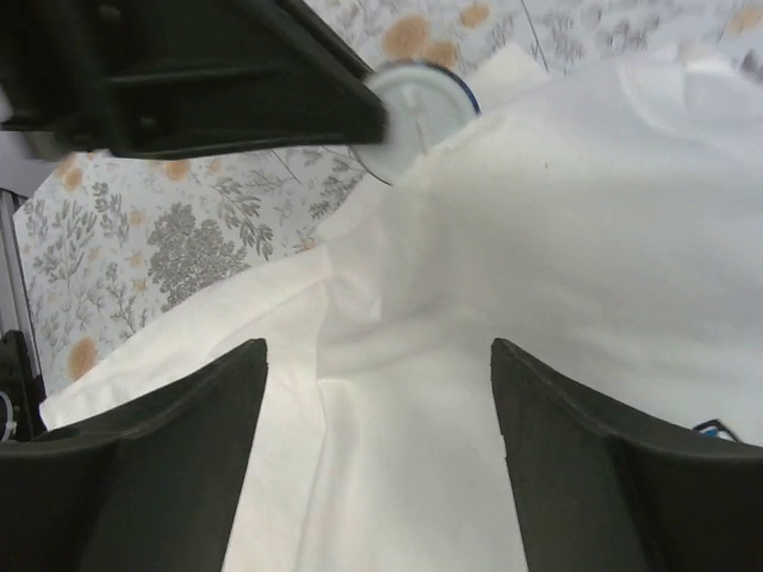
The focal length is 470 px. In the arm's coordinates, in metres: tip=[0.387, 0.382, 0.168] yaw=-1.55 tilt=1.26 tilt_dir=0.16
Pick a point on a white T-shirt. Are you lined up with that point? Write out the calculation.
White T-shirt: at (584, 227)
Where the gripper would land, going straight down: (477, 401)
Gap right in the picture ≈ 0.070 m
Gap up in the picture ≈ 0.094 m
Picture right, in the arm's axes = (cos(yaw), sin(yaw)) = (cos(-1.55), sin(-1.55)) = (0.021, -1.000)
Picture up, in the arm's axes = (-sin(yaw), cos(yaw)) = (1.000, 0.021)
Move = gap right × picture right + gap up × picture up = 0.070 × (0.021, -1.000) + 0.094 × (1.000, 0.021) = (0.095, -0.068) m
New position = tip + move = (0.387, 0.382) + (0.095, -0.068) = (0.482, 0.314) m
Length of the move = √(0.095² + (-0.068)²) = 0.117 m
Lined up (within 0.02 m)? 0.117 ≥ 0.02, so no
